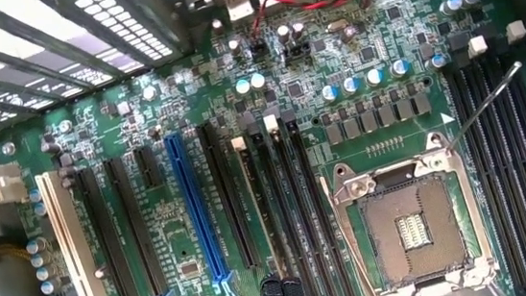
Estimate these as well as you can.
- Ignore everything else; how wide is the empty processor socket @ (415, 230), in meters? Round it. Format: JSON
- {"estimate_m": 0.05}
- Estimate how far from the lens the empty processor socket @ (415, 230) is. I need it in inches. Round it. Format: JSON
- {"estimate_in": 9}
